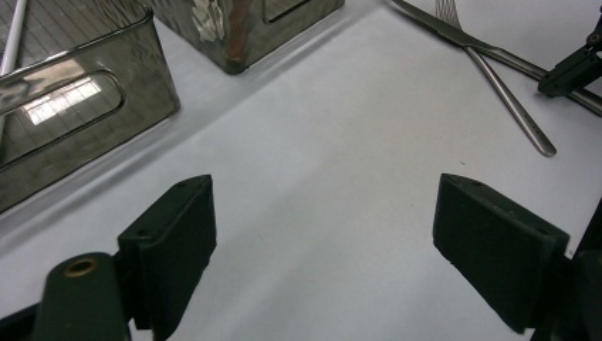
the spot at x=107, y=185 depth from viewpoint: 19.4 cm
the spot at x=209, y=78 vs the spot at x=469, y=208 depth delta: 16.1 cm
the spot at x=496, y=230 depth from viewpoint: 7.4 cm
